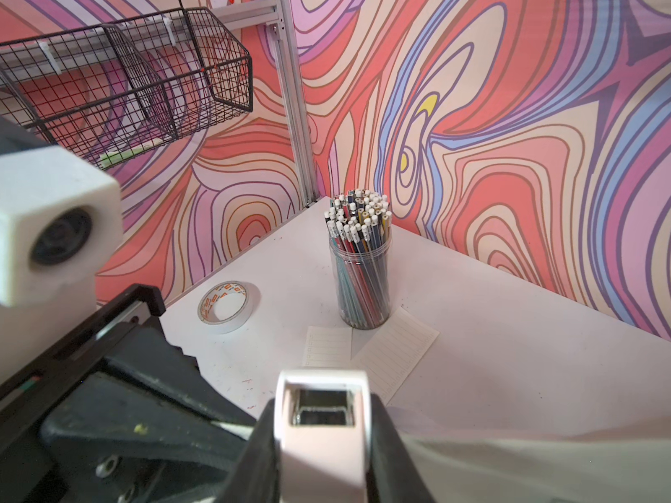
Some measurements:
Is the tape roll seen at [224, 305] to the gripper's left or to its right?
left
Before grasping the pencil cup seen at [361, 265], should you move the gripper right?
yes
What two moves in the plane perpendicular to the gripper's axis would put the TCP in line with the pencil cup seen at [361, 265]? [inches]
right 1.7 inches, down 3.4 inches
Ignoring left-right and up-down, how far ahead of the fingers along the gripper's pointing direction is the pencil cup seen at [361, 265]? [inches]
9.8 inches
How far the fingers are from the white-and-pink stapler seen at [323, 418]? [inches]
0.3 inches
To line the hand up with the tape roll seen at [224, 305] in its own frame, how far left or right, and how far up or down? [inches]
left 7.2 inches, down 8.4 inches
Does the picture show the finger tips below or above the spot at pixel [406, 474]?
above
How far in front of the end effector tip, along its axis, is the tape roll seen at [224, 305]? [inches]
13.4 inches
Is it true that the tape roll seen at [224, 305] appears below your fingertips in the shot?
no
